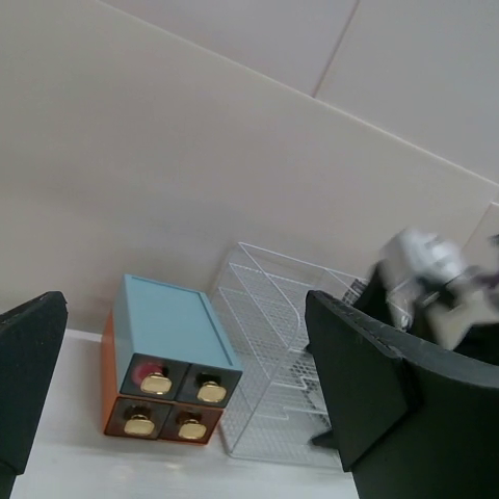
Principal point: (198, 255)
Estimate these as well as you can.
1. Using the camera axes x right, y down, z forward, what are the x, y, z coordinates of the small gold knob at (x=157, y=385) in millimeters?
(-53, 169, 529)
